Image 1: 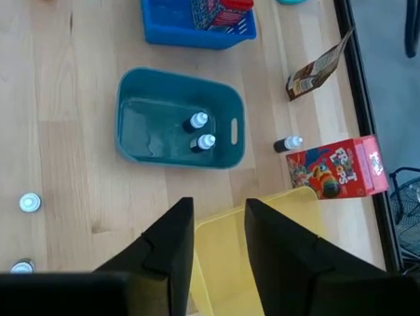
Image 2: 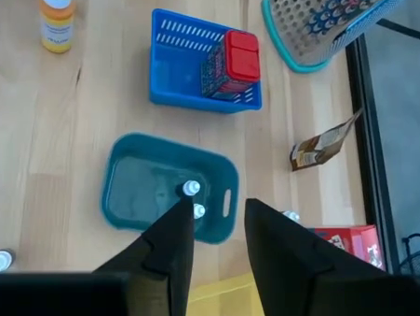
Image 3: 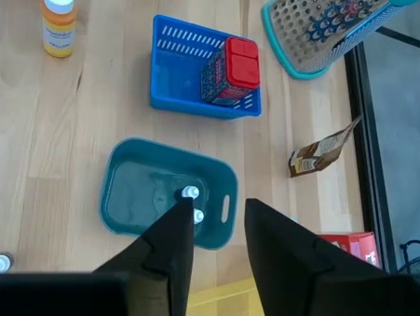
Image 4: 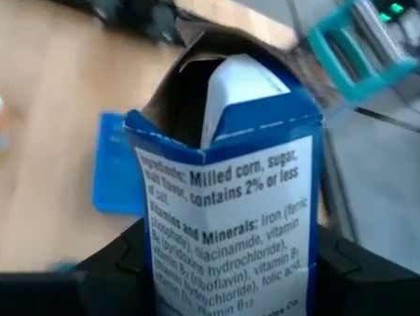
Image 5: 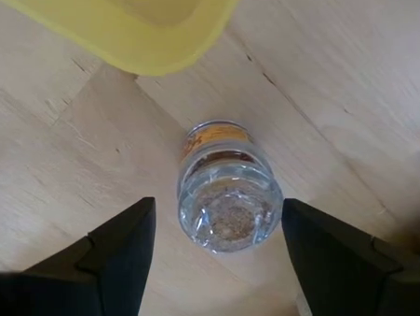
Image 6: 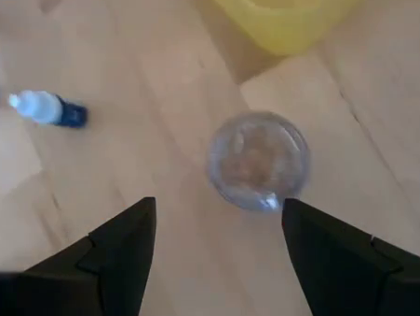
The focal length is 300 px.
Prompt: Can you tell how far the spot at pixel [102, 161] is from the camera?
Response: 19.3cm

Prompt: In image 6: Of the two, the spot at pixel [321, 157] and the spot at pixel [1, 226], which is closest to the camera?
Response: the spot at pixel [321, 157]

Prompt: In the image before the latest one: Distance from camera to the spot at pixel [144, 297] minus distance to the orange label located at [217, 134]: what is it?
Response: 6.1cm

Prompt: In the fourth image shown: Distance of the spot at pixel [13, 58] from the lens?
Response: 37.0cm

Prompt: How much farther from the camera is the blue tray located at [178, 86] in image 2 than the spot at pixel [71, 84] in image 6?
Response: 22.6cm

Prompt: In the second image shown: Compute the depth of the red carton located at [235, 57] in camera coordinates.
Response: 37.3cm

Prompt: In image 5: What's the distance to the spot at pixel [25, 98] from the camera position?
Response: 14.0cm

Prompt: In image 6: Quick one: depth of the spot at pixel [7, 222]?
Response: 21.0cm

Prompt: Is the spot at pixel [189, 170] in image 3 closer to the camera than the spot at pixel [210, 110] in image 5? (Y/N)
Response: N

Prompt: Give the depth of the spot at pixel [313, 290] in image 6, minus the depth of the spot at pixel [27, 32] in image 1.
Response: -24.9cm

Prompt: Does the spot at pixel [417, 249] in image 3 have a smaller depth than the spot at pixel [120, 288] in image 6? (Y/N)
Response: N

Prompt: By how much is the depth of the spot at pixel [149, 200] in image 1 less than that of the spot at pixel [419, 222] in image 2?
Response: 160.3cm

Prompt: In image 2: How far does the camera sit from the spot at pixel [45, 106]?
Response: 34.4cm

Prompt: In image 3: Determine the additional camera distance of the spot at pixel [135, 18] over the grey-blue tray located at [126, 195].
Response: 6.1cm

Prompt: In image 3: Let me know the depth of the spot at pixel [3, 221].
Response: 30.4cm

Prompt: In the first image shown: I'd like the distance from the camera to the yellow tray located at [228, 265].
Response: 40.3cm

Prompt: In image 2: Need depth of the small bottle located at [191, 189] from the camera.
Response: 35.8cm

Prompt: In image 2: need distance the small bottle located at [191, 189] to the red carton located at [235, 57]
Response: 16.9cm

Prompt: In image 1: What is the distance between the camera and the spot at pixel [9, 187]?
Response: 30.3cm

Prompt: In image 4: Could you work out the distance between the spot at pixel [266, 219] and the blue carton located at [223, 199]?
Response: 1.0cm

